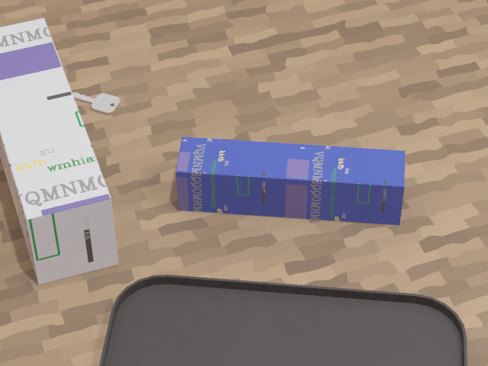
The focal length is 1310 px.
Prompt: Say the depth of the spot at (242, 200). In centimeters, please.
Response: About 103 centimetres

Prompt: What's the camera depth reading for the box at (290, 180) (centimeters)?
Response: About 101 centimetres

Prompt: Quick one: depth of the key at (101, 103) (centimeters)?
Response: About 113 centimetres

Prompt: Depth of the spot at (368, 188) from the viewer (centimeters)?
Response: About 101 centimetres

